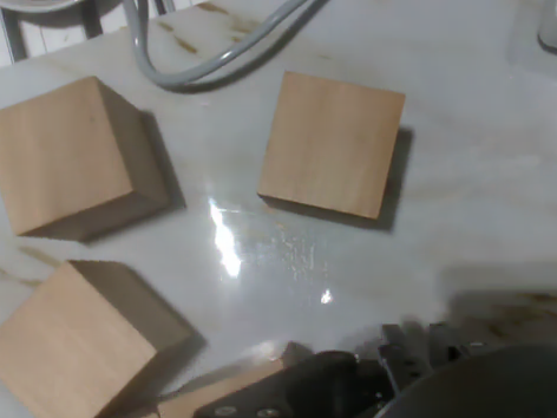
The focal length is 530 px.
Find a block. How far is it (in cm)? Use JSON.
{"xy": [328, 158], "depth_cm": 24.7}
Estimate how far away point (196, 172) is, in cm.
30.8
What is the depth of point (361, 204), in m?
0.244
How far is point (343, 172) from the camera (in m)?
0.246
